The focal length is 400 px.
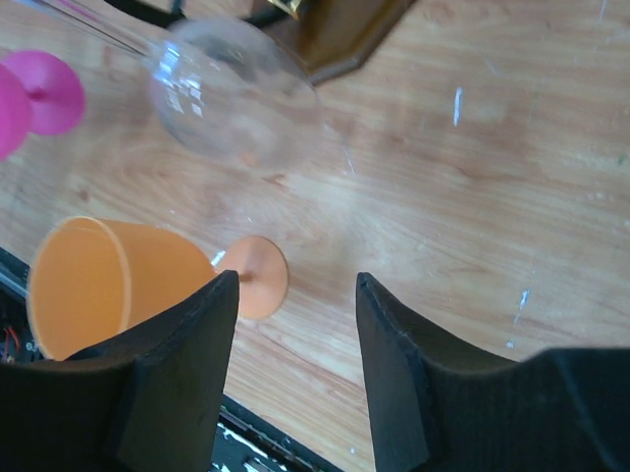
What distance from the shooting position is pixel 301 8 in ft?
1.072

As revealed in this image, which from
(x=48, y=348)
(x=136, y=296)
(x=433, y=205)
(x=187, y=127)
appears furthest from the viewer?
(x=433, y=205)

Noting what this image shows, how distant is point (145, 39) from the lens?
1.408 feet

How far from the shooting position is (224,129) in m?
0.176

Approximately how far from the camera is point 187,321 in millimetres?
95

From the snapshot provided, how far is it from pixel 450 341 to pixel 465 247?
0.699ft

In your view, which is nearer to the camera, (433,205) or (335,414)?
(433,205)

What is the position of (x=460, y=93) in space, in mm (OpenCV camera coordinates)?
(106, -104, 286)

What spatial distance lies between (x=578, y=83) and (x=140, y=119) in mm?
403

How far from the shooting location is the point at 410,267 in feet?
0.978

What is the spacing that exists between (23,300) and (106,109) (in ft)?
0.883

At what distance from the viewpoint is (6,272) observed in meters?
0.525

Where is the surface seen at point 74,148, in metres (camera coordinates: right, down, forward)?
(-0.292, -0.107, 0.475)

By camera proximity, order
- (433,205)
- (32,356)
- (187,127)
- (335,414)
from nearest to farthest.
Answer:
(187,127) < (433,205) < (335,414) < (32,356)

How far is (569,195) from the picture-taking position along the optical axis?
25.5 centimetres

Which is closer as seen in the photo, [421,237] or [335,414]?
[421,237]

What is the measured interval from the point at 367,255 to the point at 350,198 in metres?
0.048

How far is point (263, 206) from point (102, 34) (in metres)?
0.315

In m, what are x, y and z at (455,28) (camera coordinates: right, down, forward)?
(0.104, -0.154, 0.289)

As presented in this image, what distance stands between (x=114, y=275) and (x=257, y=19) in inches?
8.79

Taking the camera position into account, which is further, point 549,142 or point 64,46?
point 64,46

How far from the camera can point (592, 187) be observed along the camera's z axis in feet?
0.819

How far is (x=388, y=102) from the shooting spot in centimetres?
30.9
